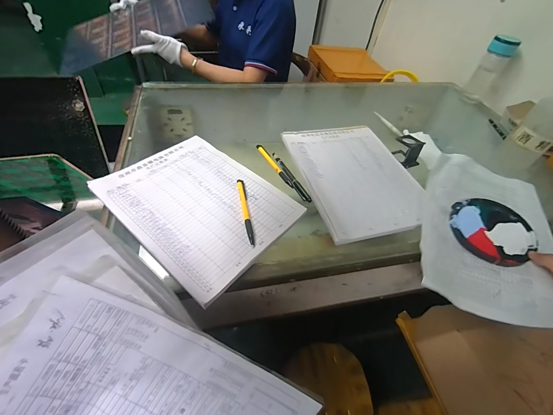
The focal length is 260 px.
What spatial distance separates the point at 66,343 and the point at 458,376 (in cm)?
55.4

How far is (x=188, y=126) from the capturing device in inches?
29.84

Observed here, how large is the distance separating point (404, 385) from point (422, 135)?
28.87 inches

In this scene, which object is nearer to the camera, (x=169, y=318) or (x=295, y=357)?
(x=169, y=318)

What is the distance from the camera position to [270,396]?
0.289 m

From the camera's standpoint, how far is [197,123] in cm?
78.0

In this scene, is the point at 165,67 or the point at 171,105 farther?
the point at 165,67

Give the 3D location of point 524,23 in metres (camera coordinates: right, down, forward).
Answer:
(0.637, -0.474, 0.672)

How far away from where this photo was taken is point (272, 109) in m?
0.816

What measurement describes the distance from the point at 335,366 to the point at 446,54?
107.0 centimetres

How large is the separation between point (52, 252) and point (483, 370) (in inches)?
23.39

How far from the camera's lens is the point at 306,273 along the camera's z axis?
38.5 centimetres

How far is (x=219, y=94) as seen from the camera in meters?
0.758

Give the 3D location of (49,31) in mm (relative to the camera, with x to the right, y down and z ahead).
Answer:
(-1474, -1141, 1689)

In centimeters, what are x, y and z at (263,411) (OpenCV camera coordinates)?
(-1.4, 22.5, 28.8)

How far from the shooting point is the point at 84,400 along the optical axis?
0.263m

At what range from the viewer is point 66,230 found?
8.83 inches

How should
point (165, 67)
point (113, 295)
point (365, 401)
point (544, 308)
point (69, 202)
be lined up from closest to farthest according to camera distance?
point (113, 295) → point (544, 308) → point (365, 401) → point (69, 202) → point (165, 67)

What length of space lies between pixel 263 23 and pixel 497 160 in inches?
28.94

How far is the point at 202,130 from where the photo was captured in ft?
2.610

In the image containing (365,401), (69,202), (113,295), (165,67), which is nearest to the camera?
(113,295)

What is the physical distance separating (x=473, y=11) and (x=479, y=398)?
1032 mm

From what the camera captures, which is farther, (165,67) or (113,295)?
(165,67)
